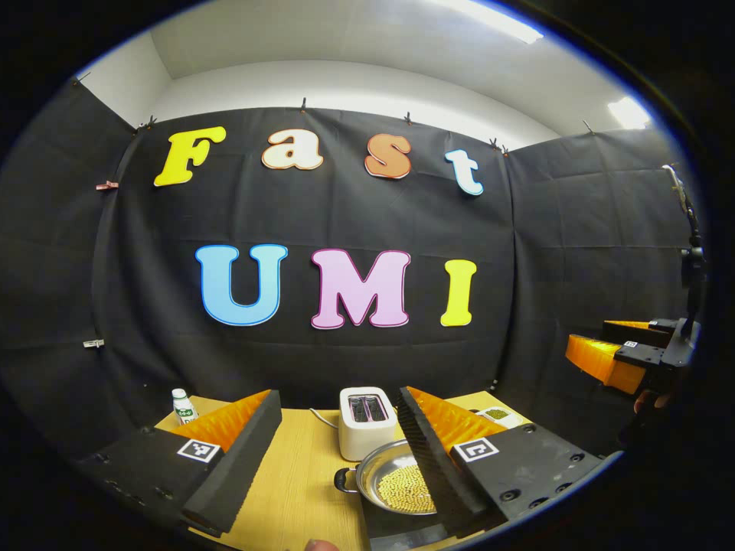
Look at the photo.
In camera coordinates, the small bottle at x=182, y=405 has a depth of 39.3 centimeters.
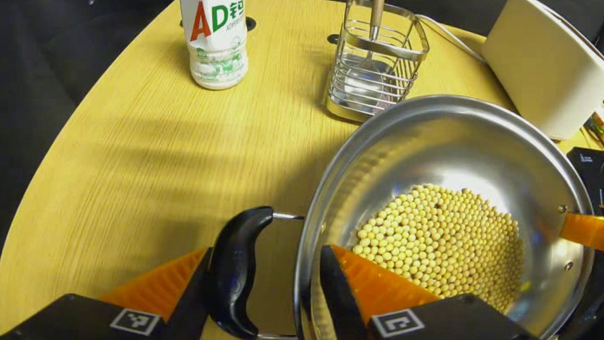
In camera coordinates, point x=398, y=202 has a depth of 22.0 centimeters.
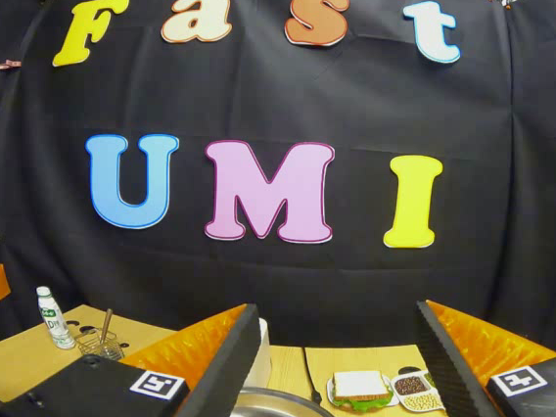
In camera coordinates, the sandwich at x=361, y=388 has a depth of 52.9 centimeters.
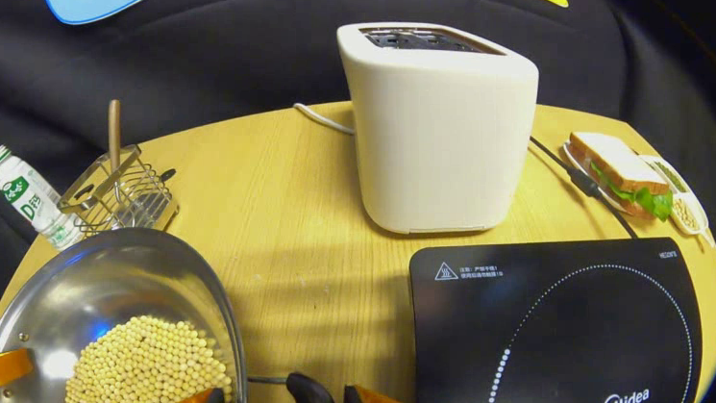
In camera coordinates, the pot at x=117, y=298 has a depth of 17.5 centimeters.
